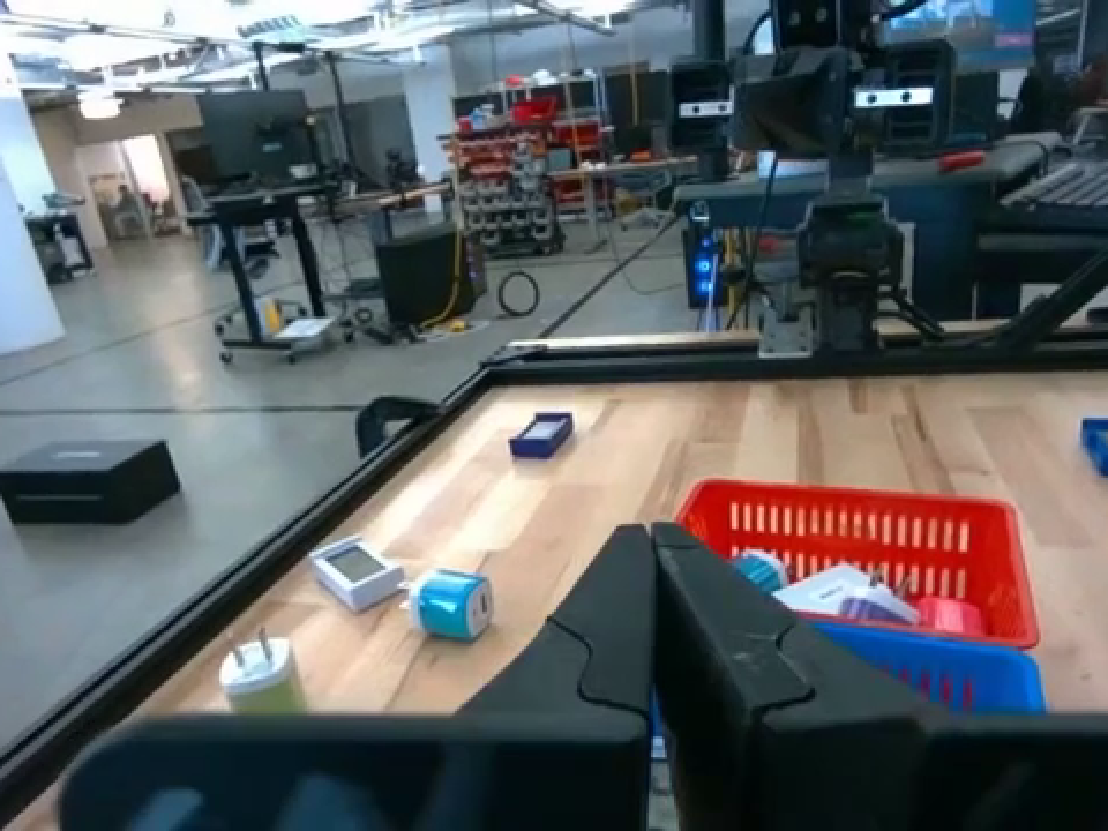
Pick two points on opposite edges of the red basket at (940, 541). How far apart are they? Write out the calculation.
Physical size ≈ 15.4 cm
Edge pixels: (680, 517), (1025, 578)
Apparent size = √((1025 - 680)² + (578 - 517)²) = 350 px
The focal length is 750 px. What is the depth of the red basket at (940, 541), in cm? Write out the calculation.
Distance from the camera = focal length × physical size / apparent size = 750 × 15.4 / 350 = 33.0 cm
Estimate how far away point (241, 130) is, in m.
3.611
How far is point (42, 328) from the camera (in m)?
5.010
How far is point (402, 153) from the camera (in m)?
5.111
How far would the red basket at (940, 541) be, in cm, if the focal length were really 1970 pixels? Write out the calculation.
Distance from the camera = focal length × physical size / apparent size = 1970 × 15.4 / 350 = 86.7 cm
